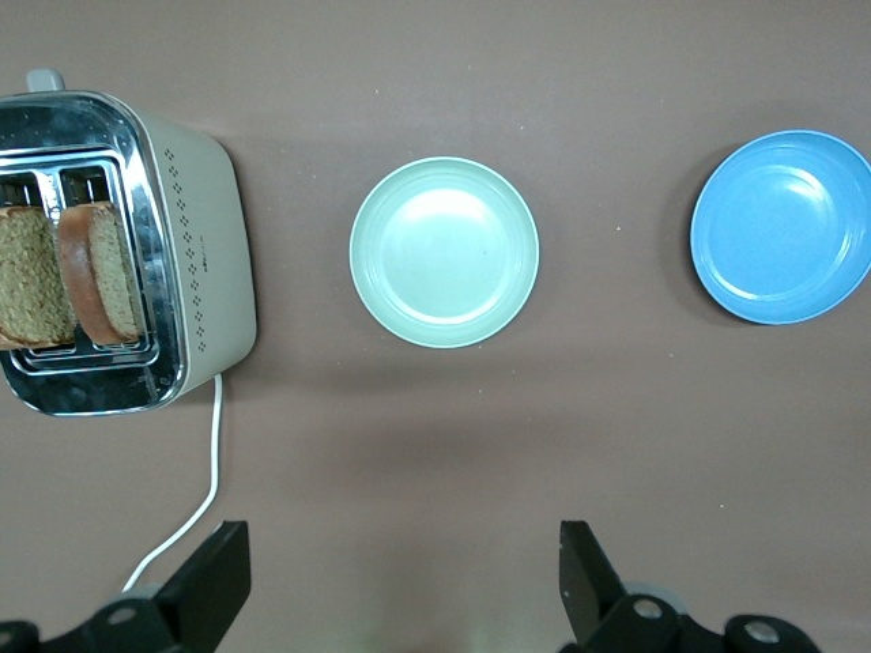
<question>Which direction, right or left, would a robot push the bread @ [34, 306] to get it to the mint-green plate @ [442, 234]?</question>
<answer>right</answer>
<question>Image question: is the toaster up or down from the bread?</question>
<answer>up</answer>
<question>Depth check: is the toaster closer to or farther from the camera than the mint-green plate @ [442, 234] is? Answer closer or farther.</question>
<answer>closer</answer>
